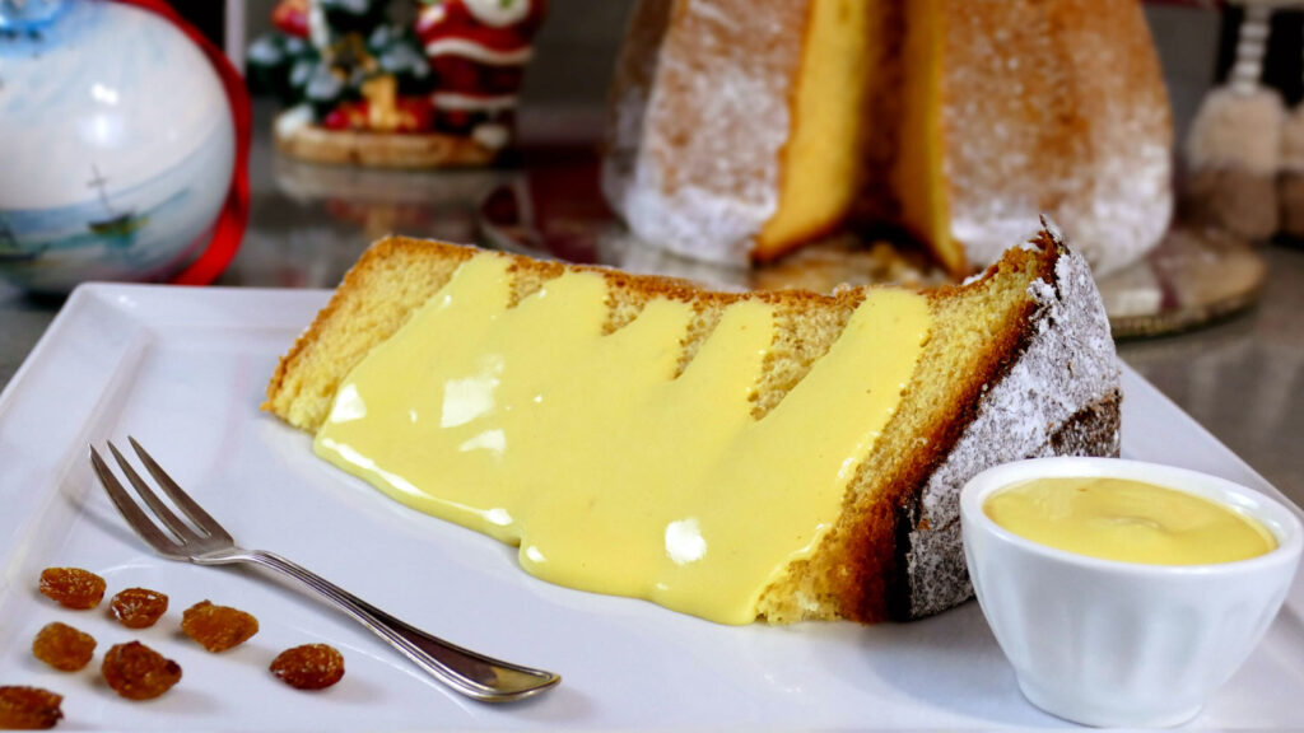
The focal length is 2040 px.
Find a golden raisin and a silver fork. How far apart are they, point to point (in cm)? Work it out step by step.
Golden raisin: at (139, 671), depth ≈ 43.7 cm
Silver fork: at (372, 617), depth ≈ 46.9 cm
Difference in the image plane ≈ 4.6 cm
Depth difference = 46.9 - 43.7 = 3.2 cm
Total distance = √(difference in the image plane² + depth difference²) = √(4.6² + 3.2²) = 5.6 cm
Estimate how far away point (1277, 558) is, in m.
0.435
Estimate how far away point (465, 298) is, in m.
0.595
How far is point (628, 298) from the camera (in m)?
0.573
